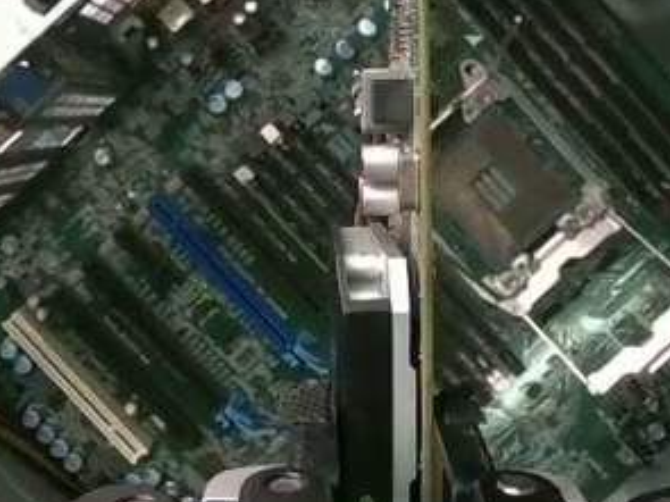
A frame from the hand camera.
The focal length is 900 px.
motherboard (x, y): 176,246
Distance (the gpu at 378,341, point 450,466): 0.02 m
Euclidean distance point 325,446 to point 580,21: 0.31 m
